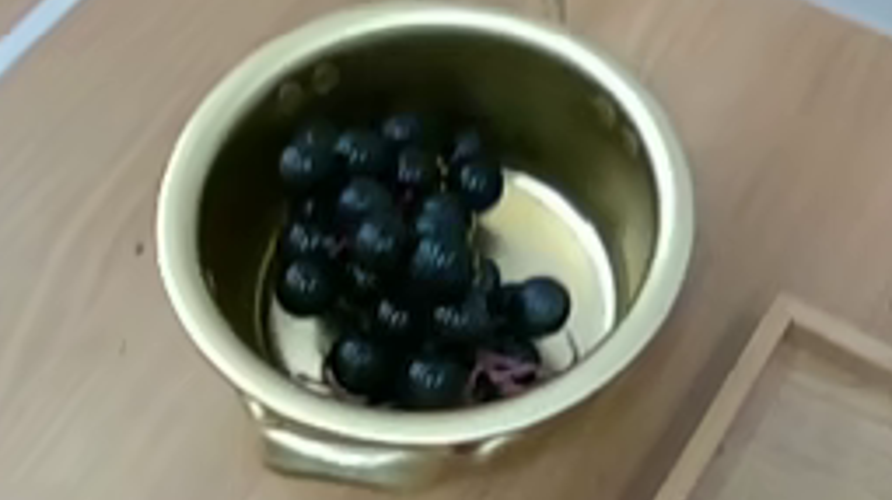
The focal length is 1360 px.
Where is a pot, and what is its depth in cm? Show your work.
Location: (596, 211)
Edges: (206, 356), (635, 79)
Span in pixels = sqrt((635 - 206)**2 + (356 - 79)**2) = 511 px
Real span ~ 15.0 cm
Depth = focal length * real span / span in pixels = 1360 * 15.0 / 511 = 39.9 cm
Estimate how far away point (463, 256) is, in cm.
40.2
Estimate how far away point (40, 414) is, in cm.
43.4
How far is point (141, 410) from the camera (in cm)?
43.6
